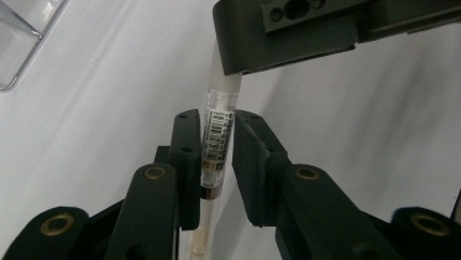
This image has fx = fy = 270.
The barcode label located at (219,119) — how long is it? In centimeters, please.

~2.0 centimeters

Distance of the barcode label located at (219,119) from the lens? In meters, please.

~0.086 meters

